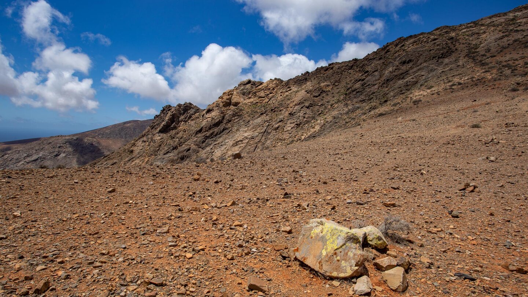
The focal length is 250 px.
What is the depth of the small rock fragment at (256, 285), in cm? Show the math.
Edges: (247, 283), (268, 287)
Real size: about 35.4 cm
Size in pixels = sqrt((268 - 247)^2 + (287 - 283)^2) = 21 px
Depth = focal length * real size / size in pixels = 250 * 35.4 / 21 = 421.4 cm
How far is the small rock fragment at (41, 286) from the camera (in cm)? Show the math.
Edges: (48, 280), (36, 294)
Real size: about 28.6 cm
Size in pixels = sqrt((48 - 36)^2 + (294 - 280)^2) = 18 px
Depth = focal length * real size / size in pixels = 250 * 28.6 / 18 = 397.2 cm
